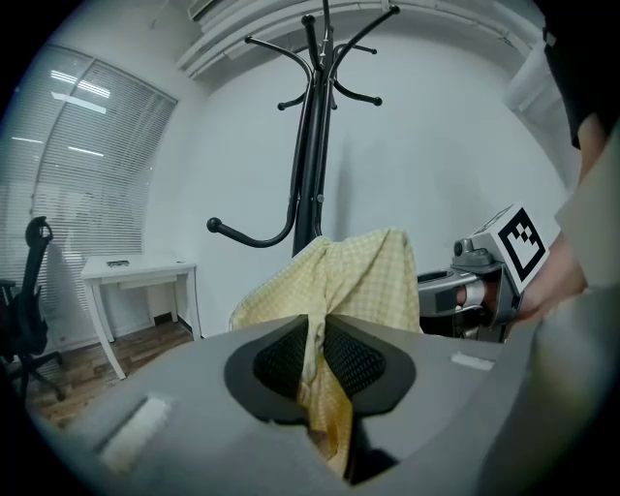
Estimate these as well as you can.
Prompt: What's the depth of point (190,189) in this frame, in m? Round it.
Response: The depth is 1.02 meters.

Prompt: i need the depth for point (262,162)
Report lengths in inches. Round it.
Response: 30 inches or so.

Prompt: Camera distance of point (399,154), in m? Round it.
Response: I'd estimate 0.52 meters.

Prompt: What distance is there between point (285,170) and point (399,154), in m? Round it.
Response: Approximately 0.55 meters.

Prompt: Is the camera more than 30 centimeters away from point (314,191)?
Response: No

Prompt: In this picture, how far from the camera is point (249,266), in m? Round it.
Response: It's roughly 0.79 meters from the lens.

